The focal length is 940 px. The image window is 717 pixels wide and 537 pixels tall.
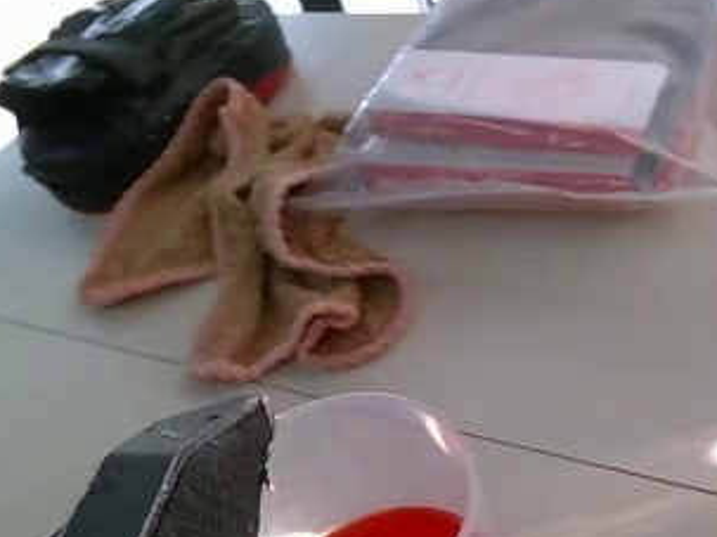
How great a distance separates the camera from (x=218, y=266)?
574mm

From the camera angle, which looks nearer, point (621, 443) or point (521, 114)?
point (621, 443)

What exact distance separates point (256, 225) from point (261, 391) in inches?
4.58

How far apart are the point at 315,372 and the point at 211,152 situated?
0.821ft

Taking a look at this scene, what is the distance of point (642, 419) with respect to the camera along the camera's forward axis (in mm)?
393

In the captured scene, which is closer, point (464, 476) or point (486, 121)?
point (464, 476)

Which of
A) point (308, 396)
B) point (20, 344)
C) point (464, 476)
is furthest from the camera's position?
point (20, 344)

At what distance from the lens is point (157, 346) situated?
544 millimetres

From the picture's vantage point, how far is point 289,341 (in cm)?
48.2

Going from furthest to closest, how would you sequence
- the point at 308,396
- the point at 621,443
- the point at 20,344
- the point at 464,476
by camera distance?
the point at 20,344
the point at 308,396
the point at 621,443
the point at 464,476

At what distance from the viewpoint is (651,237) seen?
48.5cm

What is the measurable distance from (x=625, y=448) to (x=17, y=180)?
0.554 meters

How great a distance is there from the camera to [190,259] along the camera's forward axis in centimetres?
58.3

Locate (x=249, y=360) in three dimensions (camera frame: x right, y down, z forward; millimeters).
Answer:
(-57, 49, 500)

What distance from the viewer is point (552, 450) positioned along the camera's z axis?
39.6 cm

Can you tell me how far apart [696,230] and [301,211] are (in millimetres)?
223

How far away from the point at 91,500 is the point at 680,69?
0.484 metres

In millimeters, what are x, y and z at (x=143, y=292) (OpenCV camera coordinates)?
(-129, 16, 584)

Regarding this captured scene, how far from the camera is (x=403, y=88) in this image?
539 millimetres

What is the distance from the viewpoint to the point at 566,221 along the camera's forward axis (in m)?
0.518

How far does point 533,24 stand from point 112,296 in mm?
299

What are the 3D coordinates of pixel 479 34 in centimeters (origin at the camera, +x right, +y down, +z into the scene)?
(7.3, -13.8, 56.7)

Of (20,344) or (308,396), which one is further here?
(20,344)
